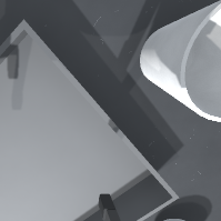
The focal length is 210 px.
Determine the distance from the surface at 88,21 to the bin located at 28,172. (Unit: m) No need to be exact. Approximately 0.19 metres
What distance separates the surface at 216,219 from the camera? (Unit: m) No need to be exact. Approximately 0.37 metres
please estimate depth for the bin located at 28,172
(Unit: m) No need to be exact. Approximately 0.26 metres
